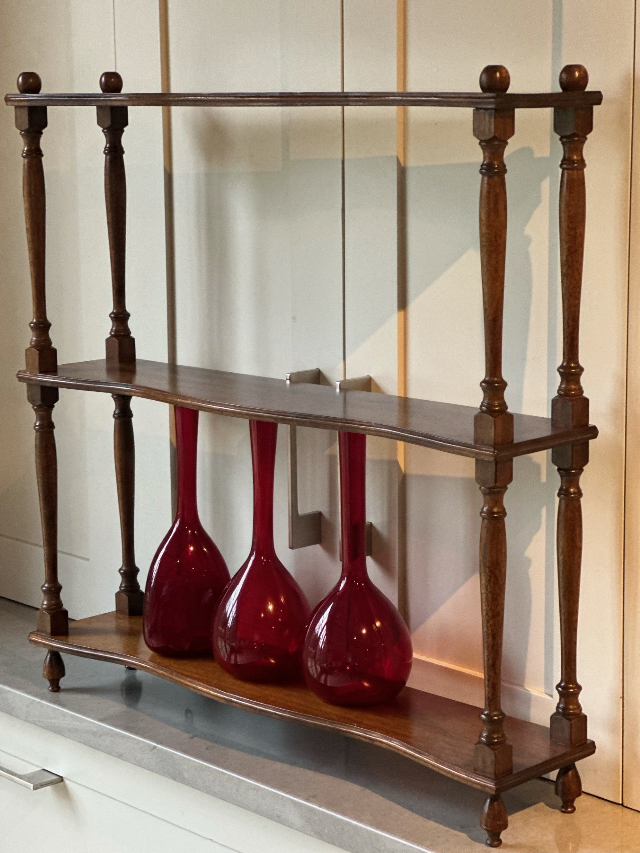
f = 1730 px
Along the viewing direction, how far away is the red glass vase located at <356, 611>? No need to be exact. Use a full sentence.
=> Measured from the camera, the red glass vase located at <356, 611> is 6 feet away.
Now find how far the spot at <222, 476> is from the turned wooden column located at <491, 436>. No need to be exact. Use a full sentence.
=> A straight line from the turned wooden column located at <491, 436> to the spot at <222, 476> would be 2 feet long.
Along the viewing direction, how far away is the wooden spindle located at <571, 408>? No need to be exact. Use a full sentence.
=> Measured from the camera, the wooden spindle located at <571, 408> is 5 feet away.
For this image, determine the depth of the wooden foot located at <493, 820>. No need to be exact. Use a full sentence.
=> From where the picture was taken, the wooden foot located at <493, 820> is about 5 feet away.
